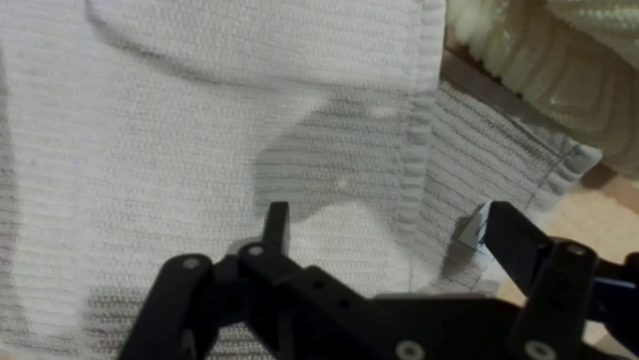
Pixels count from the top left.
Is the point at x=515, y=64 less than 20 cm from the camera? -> yes
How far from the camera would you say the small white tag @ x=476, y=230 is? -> about 17.9 cm
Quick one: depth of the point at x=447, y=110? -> about 17.1 cm
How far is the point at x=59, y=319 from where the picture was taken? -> about 18.4 cm
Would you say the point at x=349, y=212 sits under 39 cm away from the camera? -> yes
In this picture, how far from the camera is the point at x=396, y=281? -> about 17.8 cm
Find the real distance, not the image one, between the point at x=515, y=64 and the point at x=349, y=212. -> about 9.3 cm
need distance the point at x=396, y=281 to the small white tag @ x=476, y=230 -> about 4.6 cm
